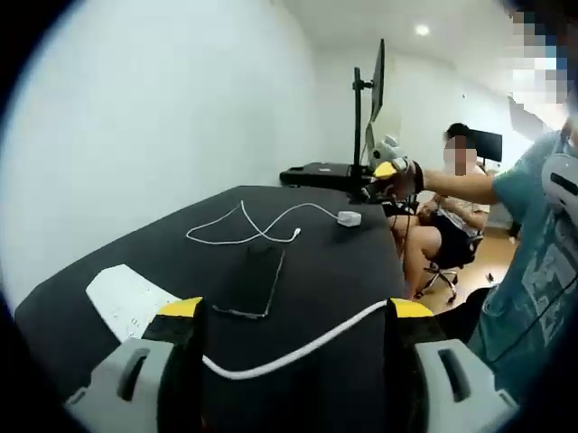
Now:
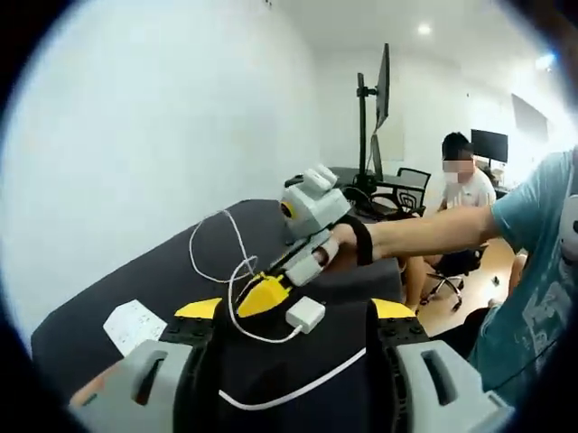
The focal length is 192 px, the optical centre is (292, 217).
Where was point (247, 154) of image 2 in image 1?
[243, 142]
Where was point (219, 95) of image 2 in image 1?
[218, 82]
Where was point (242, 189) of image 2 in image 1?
[237, 177]
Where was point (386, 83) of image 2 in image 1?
[381, 74]
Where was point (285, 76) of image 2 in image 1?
[283, 70]
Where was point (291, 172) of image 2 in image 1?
[286, 165]
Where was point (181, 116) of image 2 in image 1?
[180, 100]
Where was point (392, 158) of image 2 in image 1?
hidden
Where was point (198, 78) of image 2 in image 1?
[199, 65]
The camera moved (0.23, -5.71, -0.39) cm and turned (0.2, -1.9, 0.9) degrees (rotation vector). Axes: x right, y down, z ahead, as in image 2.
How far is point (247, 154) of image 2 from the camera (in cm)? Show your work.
Same point in image 1: (243, 142)
Lens distortion: too large to triangulate
Estimated depth ≈ 95.3 cm
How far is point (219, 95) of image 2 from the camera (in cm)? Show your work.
Same point in image 1: (218, 82)
Lens distortion: too large to triangulate
Estimated depth ≈ 66.5 cm
